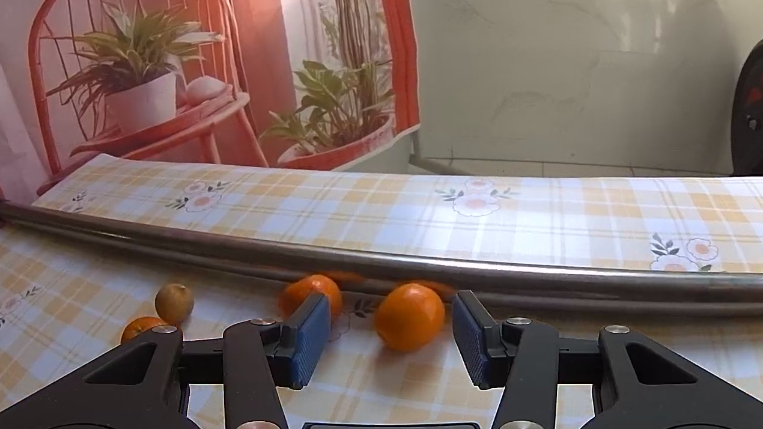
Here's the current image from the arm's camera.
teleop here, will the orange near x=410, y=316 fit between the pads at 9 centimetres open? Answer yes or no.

yes

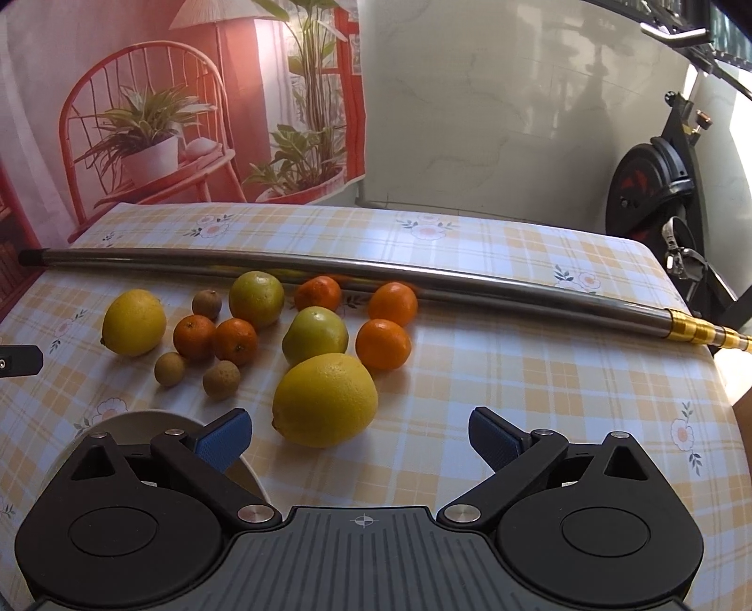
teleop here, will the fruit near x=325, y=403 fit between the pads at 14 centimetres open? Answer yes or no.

yes

